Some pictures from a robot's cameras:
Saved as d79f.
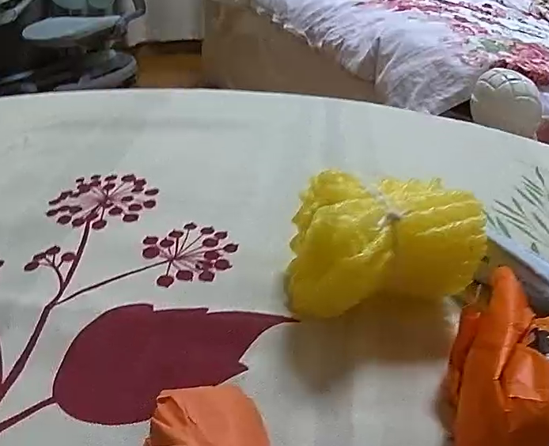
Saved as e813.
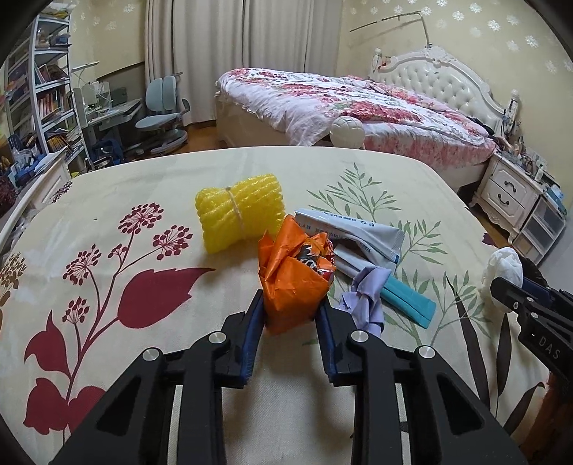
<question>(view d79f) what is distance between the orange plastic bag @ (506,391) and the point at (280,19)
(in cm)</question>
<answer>107.4 cm</answer>
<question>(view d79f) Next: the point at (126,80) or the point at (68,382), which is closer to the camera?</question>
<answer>the point at (68,382)</answer>
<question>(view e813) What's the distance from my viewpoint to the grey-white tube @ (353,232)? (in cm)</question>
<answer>15.8 cm</answer>
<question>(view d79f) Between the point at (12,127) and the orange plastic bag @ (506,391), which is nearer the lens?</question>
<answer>the orange plastic bag @ (506,391)</answer>
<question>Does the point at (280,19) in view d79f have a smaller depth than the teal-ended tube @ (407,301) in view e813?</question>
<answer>no</answer>
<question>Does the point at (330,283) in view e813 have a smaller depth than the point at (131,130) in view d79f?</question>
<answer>yes</answer>
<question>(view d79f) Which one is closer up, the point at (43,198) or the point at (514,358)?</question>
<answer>the point at (514,358)</answer>
